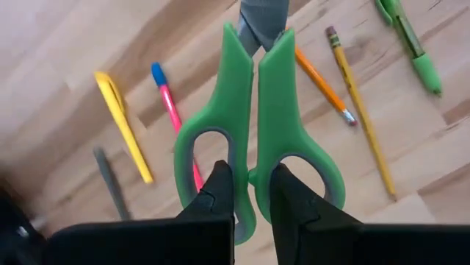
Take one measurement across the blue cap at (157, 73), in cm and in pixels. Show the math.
Actual size: about 2.3 cm
Edges: (153, 63), (162, 84)
Size in the image = sqrt((162 - 153)^2 + (84 - 63)^2) = 23 px
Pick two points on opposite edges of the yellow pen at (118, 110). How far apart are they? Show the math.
Actual size: about 13.3 cm
Edges: (101, 72), (151, 181)
Size in the image = sqrt((151 - 101)^2 + (181 - 72)^2) = 120 px
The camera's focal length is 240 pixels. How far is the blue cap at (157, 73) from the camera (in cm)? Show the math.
Depth = focal length * actual size / size in the image = 240 * 2.3 / 23 = 24.0 cm
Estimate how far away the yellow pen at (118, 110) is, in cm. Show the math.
Depth = focal length * actual size / size in the image = 240 * 13.3 / 120 = 26.6 cm
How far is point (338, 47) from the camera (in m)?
0.227
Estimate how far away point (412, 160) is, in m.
0.241
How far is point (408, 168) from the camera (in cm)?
24.3
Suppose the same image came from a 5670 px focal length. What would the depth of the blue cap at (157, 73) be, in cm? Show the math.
Depth = focal length * actual size / size in the image = 5670 * 2.3 / 23 = 567.0 cm
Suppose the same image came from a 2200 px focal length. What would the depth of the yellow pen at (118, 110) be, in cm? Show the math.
Depth = focal length * actual size / size in the image = 2200 * 13.3 / 120 = 243.8 cm
